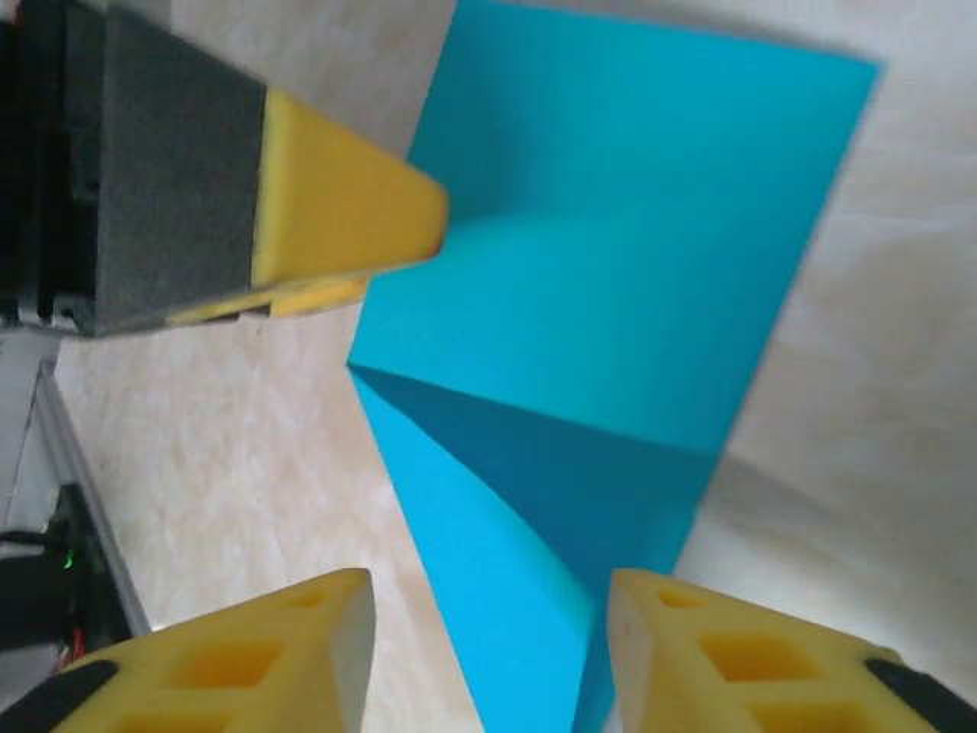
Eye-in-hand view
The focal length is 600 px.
- How far ahead of the fingertips is the teal paper at (554,373), measured along the gripper's pointing direction, in meters? Roughly is fine.
= 0.06
- How far is the teal paper at (554,373) displaced vertically from the end effector's aim, in the end effector frame, in meters? Roughly is fine. Count up as positive.
= +0.01
- If you want to line up with the teal paper at (554,373), is it a left or a right move?
= right
